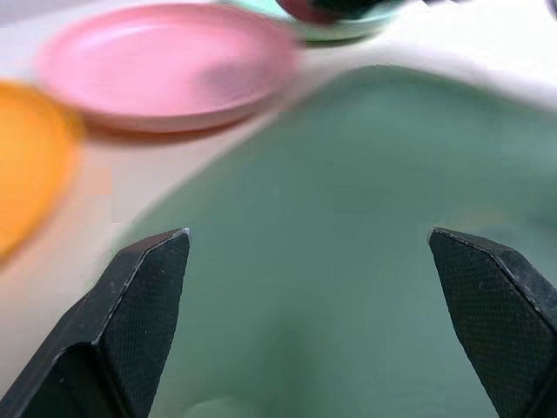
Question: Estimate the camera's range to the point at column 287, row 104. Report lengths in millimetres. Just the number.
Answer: 267

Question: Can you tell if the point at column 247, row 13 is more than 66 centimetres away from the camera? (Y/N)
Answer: N

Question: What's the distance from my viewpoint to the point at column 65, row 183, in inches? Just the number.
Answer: 7.8

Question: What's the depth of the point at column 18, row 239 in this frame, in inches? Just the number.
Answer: 6.6

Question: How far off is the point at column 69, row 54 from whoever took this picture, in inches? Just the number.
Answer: 11.2

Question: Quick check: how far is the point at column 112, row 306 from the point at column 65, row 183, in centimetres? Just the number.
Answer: 17.0

